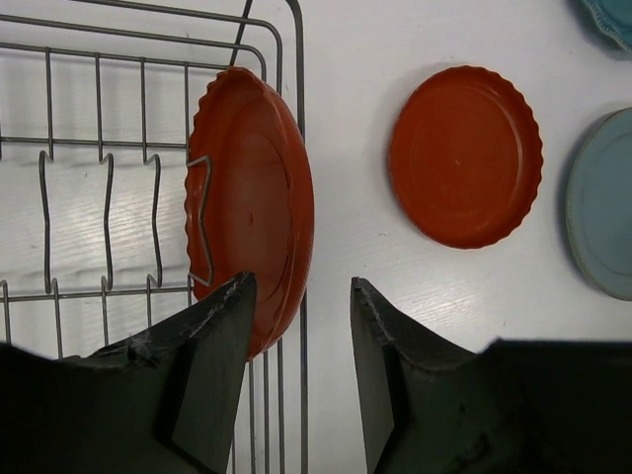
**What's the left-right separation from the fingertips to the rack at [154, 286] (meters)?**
Just about 0.124 m left.

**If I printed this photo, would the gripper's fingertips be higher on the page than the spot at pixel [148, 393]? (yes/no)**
Yes.

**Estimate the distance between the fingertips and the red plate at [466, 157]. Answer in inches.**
About 11.8 in from the red plate at [466, 157].

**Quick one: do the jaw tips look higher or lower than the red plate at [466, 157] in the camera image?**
In the camera image, the jaw tips appear lower than the red plate at [466, 157].

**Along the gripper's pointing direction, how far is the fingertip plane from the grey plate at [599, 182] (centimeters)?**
24.8 cm or so.

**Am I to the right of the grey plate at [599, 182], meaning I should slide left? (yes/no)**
No.

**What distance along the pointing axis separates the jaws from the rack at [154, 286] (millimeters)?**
It's 84 mm.

